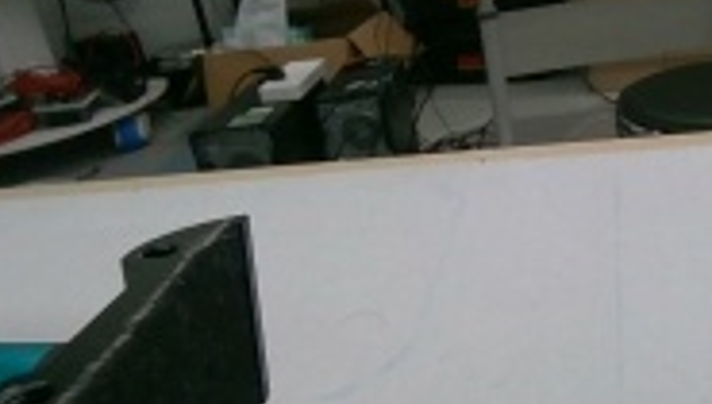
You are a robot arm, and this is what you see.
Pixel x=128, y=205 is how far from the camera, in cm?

48.4 centimetres.

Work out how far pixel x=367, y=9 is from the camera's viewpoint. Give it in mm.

3011 millimetres.

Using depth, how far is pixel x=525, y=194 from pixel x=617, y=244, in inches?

2.8 inches.

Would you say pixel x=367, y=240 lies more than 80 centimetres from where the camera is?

No.

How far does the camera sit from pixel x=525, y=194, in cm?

38.9 centimetres.

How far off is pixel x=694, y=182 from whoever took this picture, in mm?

362 millimetres.

